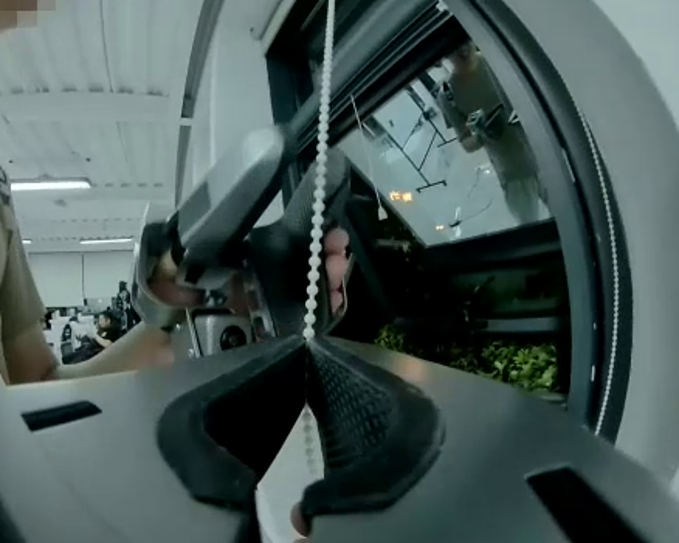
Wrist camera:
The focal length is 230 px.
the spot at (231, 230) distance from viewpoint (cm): 11
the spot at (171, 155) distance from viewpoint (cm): 180
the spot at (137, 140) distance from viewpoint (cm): 156
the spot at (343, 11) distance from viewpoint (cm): 65
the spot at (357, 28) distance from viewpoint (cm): 39
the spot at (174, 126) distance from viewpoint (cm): 138
